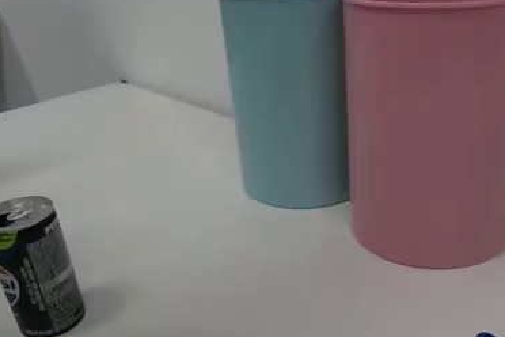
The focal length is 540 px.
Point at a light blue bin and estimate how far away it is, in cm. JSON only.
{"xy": [291, 93], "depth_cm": 51.7}
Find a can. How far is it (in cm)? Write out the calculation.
Pixel: (34, 267)
Edges: (11, 199), (56, 335)
Size in the image = sqrt((56 - 11)**2 + (335 - 199)**2) = 143 px
Real size ~ 11.2 cm
Distance = focal length * real size / size in the image = 540 * 11.2 / 143 = 42.3 cm
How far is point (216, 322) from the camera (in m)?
0.427
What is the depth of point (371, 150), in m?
0.455
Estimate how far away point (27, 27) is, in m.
1.441
